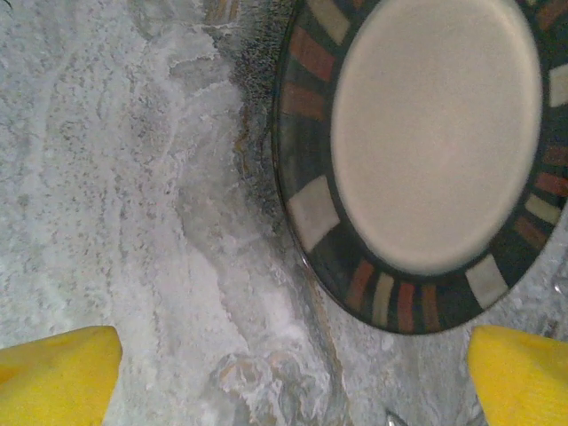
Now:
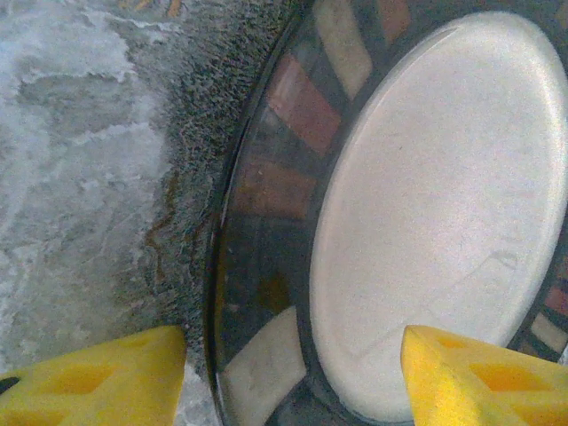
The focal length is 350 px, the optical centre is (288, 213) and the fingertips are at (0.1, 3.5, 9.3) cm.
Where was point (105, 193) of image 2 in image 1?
[212, 121]
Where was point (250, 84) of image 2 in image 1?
[279, 49]
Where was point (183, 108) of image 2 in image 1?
[245, 69]
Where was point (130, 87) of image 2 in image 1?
[217, 61]
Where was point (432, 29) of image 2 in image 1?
out of view
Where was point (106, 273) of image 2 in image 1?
[218, 167]
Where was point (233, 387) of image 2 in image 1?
[295, 215]
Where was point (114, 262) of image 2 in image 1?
[221, 160]
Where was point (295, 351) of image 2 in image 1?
[330, 205]
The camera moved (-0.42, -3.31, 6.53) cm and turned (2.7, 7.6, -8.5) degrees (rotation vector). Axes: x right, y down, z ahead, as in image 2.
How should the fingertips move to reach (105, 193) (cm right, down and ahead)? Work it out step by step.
Match in image 1: (212, 121)
Lens distortion: small
Without the rotation = (212, 121) rotated by (-2.7, -7.6, 8.5) degrees = (177, 122)
Shift in x = 177 - 105 = 72 px
Pixels from centre = 177 - 288 = -111 px
Depth = (focal length * move right - pixels from centre * move ahead) / shift = (350 * (-0.42) - (-111) * 6.53) / 72 = (-147 - (-724.83)) / 72 = 577.83 / 72 = 8.0 cm
Right of the camera = (x - centre x) * depth / focal length = (105 - 288) * 8.0 / 350 = -4.2 cm
Down from the camera = (y - centre y) * depth / focal length = (193 - 213) * 8.0 / 350 = -0.5 cm
From the fingertips = (right, down, depth) - fingertips = (-4.2, -0.5, 8.0) - (0.1, 3.5, 9.3) = (-4.3, -4.0, -1.3) cm
Would closing now pinch that exact spot? no
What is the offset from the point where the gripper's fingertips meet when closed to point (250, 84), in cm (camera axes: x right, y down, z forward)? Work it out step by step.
Match in image 1: (279, 49)
Lens distortion: small, but the parallax is too slight for a reliable depth
Depth by eye ≈ 9.0 cm
Right of the camera = (x - centre x) * depth / focal length = (250 - 288) * 9.0 / 350 = -1.0 cm
Down from the camera = (y - centre y) * depth / focal length = (84 - 213) * 9.0 / 350 = -3.3 cm
From the fingertips = (right, down, depth) - fingertips = (-1.0, -3.3, 9.0) - (0.1, 3.5, 9.3) = (-1.1, -6.8, -0.3) cm
Would closing now pinch that exact spot? no
